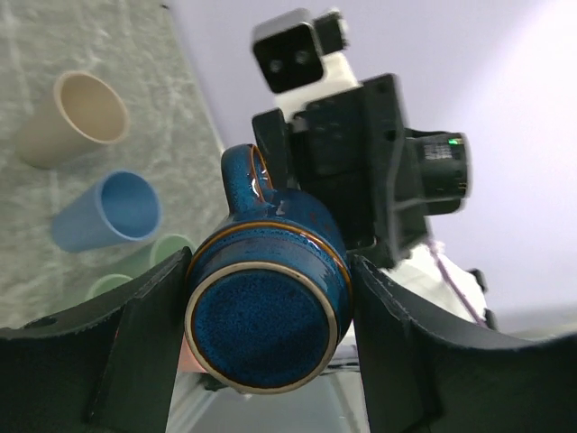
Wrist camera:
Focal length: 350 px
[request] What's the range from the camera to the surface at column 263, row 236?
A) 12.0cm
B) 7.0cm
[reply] A)
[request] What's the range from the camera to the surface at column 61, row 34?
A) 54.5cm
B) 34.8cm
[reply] A)
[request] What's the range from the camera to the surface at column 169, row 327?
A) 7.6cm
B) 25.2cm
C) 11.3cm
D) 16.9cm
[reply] C)
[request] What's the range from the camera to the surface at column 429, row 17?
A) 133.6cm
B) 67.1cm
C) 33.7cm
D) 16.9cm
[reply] B)
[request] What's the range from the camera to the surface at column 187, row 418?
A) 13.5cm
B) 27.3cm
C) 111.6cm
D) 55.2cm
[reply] D)
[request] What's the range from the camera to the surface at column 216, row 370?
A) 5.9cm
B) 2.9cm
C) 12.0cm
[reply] C)
